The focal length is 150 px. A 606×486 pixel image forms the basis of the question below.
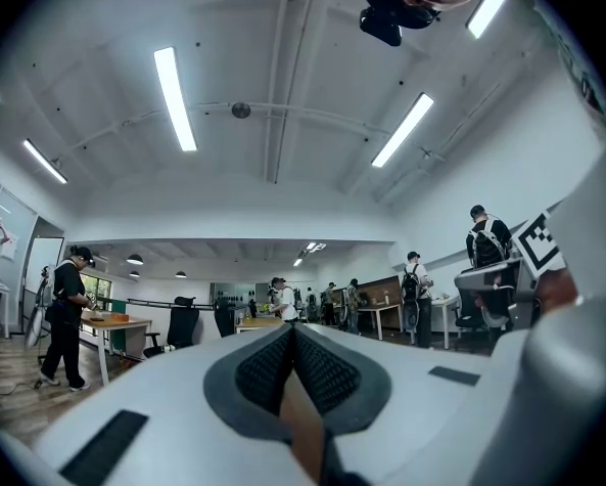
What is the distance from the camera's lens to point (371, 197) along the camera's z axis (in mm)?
3575

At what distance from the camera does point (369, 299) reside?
172.10 inches

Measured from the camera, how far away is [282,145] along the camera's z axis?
225.9cm

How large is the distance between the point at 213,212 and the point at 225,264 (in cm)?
316.7

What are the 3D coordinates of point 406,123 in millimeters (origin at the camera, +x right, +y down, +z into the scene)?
(1270, -1449, 1421)

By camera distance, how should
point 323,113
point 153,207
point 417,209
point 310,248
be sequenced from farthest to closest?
1. point 310,248
2. point 417,209
3. point 153,207
4. point 323,113

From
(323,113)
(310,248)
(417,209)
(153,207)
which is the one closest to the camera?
(323,113)

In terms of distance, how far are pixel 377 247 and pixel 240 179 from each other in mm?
3877

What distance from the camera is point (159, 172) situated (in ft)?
7.596

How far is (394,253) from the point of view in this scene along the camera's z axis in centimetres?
335.9

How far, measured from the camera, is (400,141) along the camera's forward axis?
166.9 cm

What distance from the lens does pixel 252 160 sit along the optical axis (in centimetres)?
261.0

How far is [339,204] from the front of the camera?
3239 millimetres

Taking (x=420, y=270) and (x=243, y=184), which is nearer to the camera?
(x=420, y=270)

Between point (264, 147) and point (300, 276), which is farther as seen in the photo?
point (300, 276)

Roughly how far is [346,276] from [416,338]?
3.322 m

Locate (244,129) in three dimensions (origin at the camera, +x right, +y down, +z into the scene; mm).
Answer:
(-894, -1819, 2034)

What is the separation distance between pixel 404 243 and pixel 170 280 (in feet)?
24.134

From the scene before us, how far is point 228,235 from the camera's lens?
241.2 cm

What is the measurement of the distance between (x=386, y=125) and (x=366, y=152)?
0.604 meters

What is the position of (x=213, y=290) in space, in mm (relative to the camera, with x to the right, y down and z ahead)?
(-3102, 1632, 4689)

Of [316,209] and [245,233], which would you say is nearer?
[245,233]

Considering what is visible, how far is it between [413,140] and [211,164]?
373.4cm
